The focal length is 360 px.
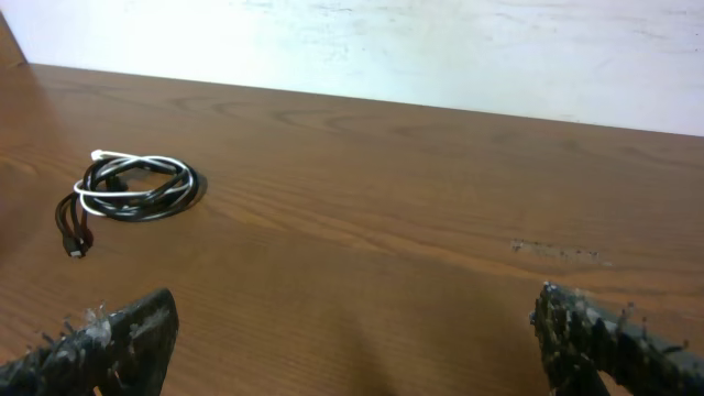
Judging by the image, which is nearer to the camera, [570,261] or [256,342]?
[256,342]

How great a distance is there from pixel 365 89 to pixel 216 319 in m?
0.443

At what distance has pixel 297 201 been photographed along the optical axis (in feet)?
1.239

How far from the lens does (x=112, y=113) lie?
0.578m

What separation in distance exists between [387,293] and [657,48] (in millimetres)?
466

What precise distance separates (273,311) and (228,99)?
0.457 meters

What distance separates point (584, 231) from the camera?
334 mm

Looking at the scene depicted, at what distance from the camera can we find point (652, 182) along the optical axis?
39.5 cm

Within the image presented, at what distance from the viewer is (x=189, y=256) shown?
0.316 meters

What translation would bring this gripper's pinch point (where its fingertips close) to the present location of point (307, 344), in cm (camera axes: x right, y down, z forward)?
(-2.8, 6.8, 15.2)

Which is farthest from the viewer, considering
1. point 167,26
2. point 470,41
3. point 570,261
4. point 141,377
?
point 167,26

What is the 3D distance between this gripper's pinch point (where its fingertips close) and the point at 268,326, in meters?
0.184

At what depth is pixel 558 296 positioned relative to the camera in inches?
3.37

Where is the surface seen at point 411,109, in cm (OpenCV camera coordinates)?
(10.0, -13.8, 56.6)

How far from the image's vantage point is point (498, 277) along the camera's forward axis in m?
0.292

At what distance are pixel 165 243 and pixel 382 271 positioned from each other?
0.661 feet

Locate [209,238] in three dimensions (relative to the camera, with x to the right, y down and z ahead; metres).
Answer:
(-0.131, 0.039, 0.336)

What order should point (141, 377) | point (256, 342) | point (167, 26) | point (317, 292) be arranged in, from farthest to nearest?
1. point (167, 26)
2. point (317, 292)
3. point (256, 342)
4. point (141, 377)

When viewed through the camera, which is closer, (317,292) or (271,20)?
(317,292)

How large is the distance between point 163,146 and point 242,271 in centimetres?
27.7

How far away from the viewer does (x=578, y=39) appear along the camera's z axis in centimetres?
45.9

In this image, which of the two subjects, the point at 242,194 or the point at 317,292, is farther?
the point at 242,194

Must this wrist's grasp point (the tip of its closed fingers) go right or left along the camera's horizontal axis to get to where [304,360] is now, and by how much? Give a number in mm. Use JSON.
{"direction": "left", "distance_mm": 30}

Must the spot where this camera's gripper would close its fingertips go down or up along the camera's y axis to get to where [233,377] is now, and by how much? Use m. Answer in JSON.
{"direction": "down", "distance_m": 0.082}

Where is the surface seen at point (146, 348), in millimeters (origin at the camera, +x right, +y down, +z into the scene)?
(-47, 35, 82)

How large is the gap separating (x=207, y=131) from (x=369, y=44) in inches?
10.91

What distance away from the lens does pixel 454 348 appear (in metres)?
0.243
